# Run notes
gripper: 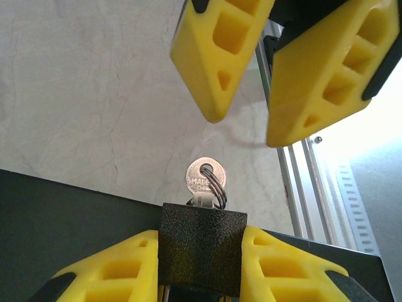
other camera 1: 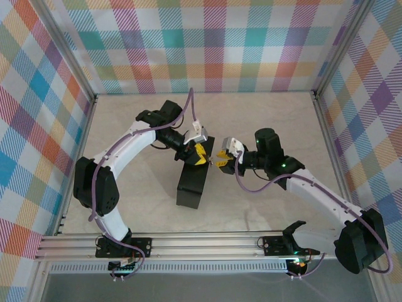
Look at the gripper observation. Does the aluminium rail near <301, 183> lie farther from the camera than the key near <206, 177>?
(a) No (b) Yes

b

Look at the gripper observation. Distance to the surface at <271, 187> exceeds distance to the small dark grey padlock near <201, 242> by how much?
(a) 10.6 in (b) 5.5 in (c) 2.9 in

a

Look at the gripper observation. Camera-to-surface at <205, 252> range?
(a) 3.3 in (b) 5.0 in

a

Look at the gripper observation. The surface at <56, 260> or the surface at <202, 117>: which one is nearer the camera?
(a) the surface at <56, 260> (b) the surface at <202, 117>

a

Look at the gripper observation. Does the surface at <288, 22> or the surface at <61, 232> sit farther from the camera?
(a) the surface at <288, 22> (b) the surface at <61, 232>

a

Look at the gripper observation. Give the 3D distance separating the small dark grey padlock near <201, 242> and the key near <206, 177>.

1.0 in.

